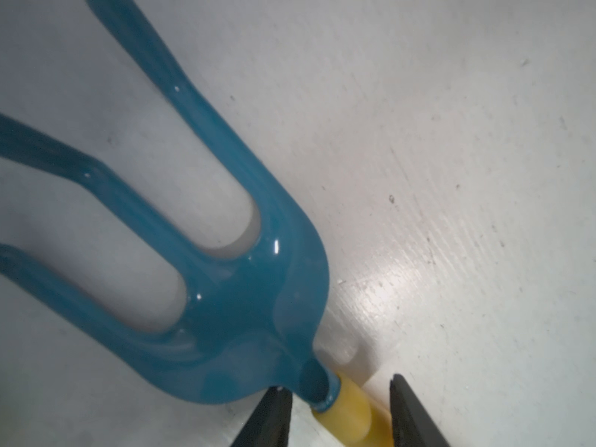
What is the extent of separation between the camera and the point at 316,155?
0.09 m

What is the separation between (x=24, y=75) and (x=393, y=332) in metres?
0.13

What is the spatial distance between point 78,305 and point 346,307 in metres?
0.08

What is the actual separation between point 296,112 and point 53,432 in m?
0.12

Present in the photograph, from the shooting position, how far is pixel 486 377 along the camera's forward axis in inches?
4.11

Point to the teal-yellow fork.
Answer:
(257, 309)

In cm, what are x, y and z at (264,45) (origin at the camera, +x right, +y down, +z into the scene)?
(-0.9, -5.0, 7.9)

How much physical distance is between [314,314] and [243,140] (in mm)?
60

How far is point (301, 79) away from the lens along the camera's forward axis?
0.267ft

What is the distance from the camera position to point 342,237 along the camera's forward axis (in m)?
0.09

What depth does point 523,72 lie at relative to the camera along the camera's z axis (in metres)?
0.09

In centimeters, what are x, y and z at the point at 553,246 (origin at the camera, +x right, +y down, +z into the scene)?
(11.6, 0.9, 10.2)

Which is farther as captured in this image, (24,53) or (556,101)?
(556,101)

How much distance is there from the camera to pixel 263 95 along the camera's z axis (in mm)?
81

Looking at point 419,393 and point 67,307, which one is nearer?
point 67,307

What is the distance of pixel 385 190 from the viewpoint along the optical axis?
0.292 feet

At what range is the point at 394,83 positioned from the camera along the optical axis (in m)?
0.09
